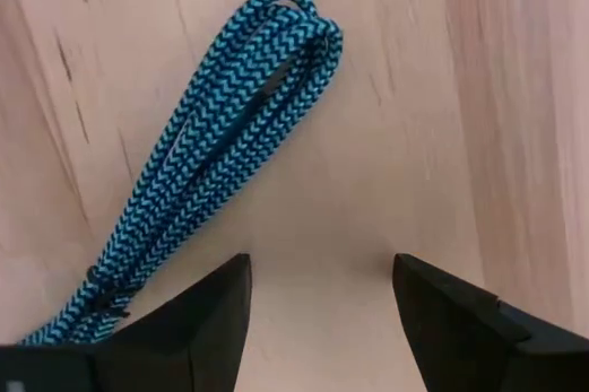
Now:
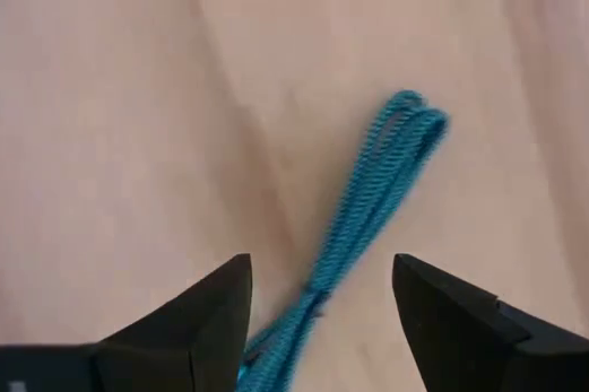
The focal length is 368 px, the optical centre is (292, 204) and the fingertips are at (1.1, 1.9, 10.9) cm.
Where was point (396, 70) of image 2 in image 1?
out of view
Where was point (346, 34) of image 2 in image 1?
out of view
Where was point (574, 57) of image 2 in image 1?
out of view
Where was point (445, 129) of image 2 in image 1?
[333, 53]
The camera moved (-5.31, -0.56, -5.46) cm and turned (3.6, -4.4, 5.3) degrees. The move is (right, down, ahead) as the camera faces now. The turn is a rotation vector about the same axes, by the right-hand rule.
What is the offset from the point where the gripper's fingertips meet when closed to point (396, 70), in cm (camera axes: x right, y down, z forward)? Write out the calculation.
Same point in image 1: out of view, so can't triangulate
Depth ≈ 15.0 cm
Right of the camera = (x - centre x) * depth / focal length = (396 - 292) * 15.0 / 368 = 4.2 cm
Down from the camera = (y - centre y) * depth / focal length = (70 - 204) * 15.0 / 368 = -5.5 cm
Offset = (right, down, depth) - fingertips = (4.2, -5.5, 15.0) - (1.1, 1.9, 10.9) = (3.1, -7.4, 4.1) cm
Between the fingers? no
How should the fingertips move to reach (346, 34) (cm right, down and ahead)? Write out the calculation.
Same point in image 1: out of view, so can't triangulate
Depth ≈ 14.7 cm
Right of the camera = (x - centre x) * depth / focal length = (346 - 292) * 14.7 / 368 = 2.2 cm
Down from the camera = (y - centre y) * depth / focal length = (34 - 204) * 14.7 / 368 = -6.8 cm
Offset = (right, down, depth) - fingertips = (2.2, -6.8, 14.7) - (1.1, 1.9, 10.9) = (1.1, -8.7, 3.8) cm
Between the fingers? no
